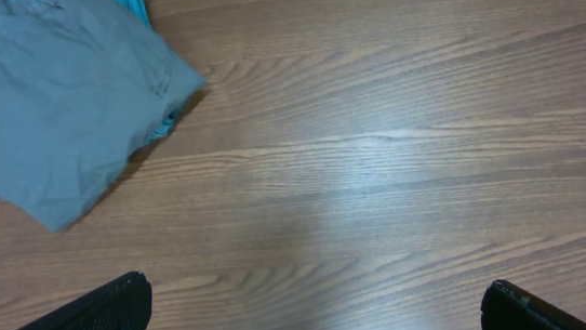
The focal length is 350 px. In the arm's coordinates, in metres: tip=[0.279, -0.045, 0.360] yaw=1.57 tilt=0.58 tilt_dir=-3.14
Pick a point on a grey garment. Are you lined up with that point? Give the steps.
Grey garment: at (81, 79)
Spot straight below the gripper: (318, 230)
Gap right in the image ≈ -0.272 m
Gap up in the image ≈ 0.171 m
Image right, in the arm's axes = (cos(yaw), sin(yaw)) = (cos(1.57), sin(1.57)) = (0.001, 1.000)
Image up, in the arm's axes = (-sin(yaw), cos(yaw)) = (-1.000, 0.001)
Move = gap right × image right + gap up × image up = -0.272 × (0.001, 1.000) + 0.171 × (-1.000, 0.001) = (-0.171, -0.272) m
New position = tip + move = (0.279, -0.045) + (-0.171, -0.272) = (0.108, -0.317) m
Length of the move = √((-0.171)² + (-0.272)²) = 0.321 m
Lined up (within 0.02 m)? 0.321 ≥ 0.02, so no
